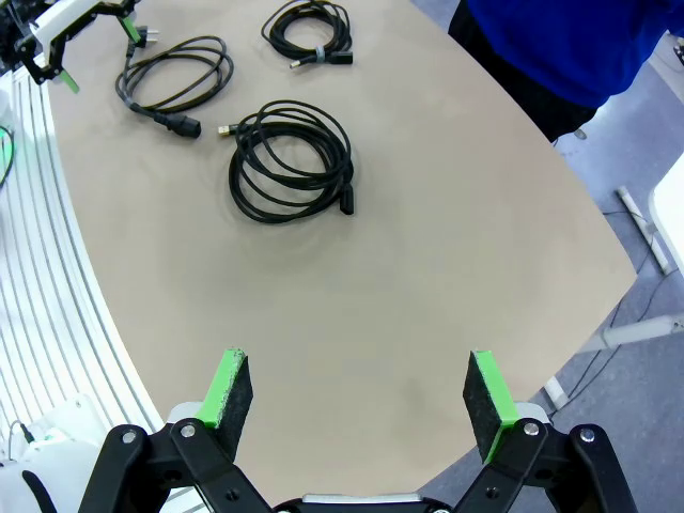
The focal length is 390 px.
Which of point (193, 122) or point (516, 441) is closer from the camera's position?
point (516, 441)

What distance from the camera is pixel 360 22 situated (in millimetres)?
517

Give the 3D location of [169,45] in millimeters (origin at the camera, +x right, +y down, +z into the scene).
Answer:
(-266, -327, 475)

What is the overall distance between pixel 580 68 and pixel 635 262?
1.44 m

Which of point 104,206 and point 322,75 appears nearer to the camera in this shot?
point 104,206

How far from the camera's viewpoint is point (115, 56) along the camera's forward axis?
46.4 cm

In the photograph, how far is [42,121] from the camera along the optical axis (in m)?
0.59

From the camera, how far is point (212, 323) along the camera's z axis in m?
0.37

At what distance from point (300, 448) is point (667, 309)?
1.96 m

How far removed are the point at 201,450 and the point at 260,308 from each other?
303 mm

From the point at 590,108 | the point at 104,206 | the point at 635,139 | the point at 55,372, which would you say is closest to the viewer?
the point at 104,206

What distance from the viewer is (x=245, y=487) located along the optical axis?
0.07 m

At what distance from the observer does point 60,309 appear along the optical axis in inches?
19.25

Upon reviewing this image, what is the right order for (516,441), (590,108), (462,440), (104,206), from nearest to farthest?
(516,441) < (462,440) < (104,206) < (590,108)

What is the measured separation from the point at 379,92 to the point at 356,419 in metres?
0.40

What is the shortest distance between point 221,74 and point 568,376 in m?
1.48

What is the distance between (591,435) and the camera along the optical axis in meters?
0.08

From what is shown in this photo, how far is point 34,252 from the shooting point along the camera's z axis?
1.669 ft

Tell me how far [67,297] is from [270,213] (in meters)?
0.39

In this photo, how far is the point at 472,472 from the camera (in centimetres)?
118.0

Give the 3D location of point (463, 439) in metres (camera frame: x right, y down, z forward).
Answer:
(0.123, 0.185, 0.359)

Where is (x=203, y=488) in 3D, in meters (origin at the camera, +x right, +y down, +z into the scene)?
(-0.031, 0.050, 0.071)

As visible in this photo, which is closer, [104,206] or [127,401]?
[104,206]
